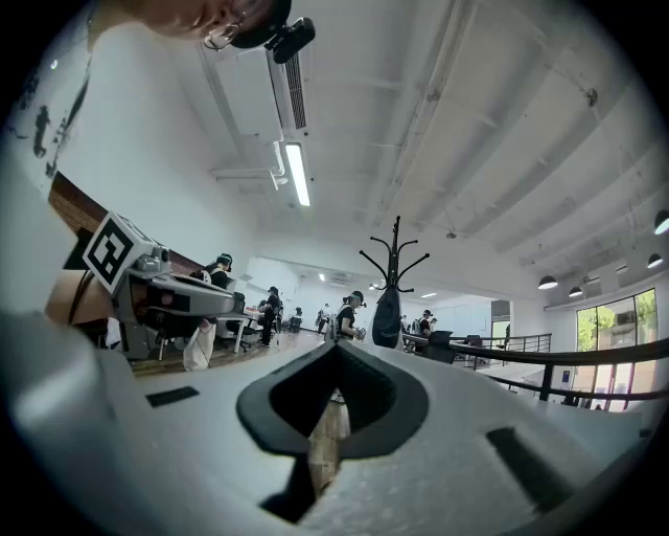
Operator: Are the camera and the surface at (453, 157) separated by more than 3.7m?
Robot: no
Operator: i need the depth for the surface at (457, 329)
Roughly is fine.
Robot: It's 4.0m away.
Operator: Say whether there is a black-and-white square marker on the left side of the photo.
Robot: Yes, there is.
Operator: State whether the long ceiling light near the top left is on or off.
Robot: The long ceiling light is on.
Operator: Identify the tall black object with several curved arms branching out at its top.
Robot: It is a coat rack.
Operator: how far away is the bag at pixel (388, 317) from the surface at (366, 183)
Roughly is fine.
Robot: It's about 2.6m.
Operator: What depth would a depth sensor at the camera report for the bag at pixel (388, 317)? Roughly is fine.
Robot: 0.7m.
